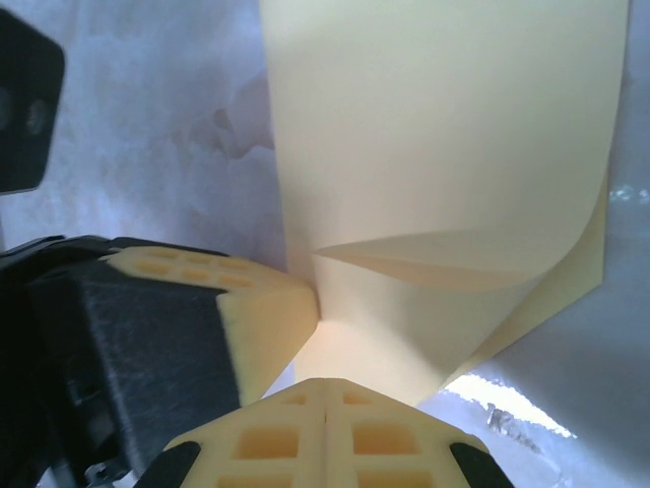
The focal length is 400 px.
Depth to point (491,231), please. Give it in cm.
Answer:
9.5cm
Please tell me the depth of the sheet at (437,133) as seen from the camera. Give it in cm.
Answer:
10.0cm
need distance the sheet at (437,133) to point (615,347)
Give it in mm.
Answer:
61mm
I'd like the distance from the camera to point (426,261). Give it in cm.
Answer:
10.7cm
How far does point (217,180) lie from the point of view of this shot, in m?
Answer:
0.165m
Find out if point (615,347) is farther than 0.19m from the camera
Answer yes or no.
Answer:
No
